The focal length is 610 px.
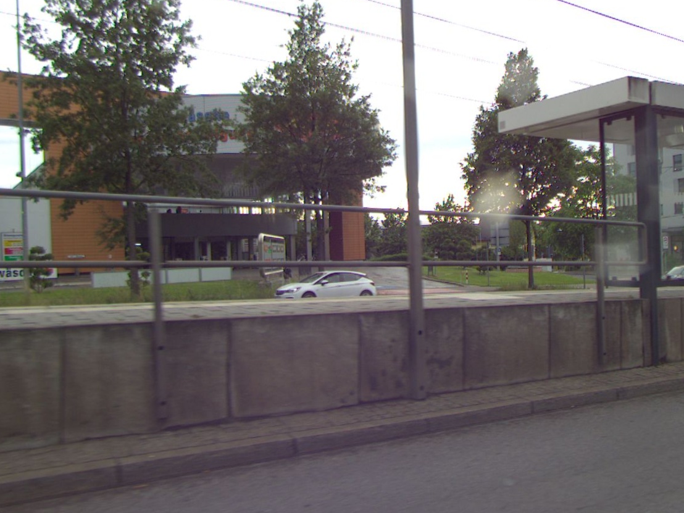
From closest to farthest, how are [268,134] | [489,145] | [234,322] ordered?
[234,322] < [268,134] < [489,145]

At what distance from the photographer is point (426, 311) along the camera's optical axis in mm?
5854

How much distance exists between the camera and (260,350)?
199 inches

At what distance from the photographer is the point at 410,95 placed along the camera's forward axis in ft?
18.4

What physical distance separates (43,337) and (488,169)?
3227cm

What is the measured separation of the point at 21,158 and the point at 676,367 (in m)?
22.7

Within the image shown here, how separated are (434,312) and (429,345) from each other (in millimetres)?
318

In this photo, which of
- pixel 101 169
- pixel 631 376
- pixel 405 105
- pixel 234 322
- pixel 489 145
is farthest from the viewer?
pixel 489 145

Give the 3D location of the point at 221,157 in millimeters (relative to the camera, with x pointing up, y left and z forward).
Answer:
(8948, 11211, 57874)

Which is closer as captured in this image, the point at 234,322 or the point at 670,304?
the point at 234,322

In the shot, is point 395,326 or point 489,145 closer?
point 395,326

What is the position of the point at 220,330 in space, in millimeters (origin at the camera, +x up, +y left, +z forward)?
(-574, 969, 4953)

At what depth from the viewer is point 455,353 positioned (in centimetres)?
600

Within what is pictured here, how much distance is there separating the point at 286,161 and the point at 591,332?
20.7 m

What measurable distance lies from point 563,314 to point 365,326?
102 inches

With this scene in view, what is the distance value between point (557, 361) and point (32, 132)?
74.6ft

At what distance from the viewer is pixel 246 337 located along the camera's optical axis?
501cm

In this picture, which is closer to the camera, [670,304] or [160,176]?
[670,304]

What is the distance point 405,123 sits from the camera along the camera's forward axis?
563cm

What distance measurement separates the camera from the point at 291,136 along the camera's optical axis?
27.2m

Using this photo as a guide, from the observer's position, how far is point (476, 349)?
6.13m

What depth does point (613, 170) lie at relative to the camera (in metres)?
67.3

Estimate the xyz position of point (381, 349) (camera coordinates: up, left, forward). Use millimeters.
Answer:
(-829, -373, 5607)
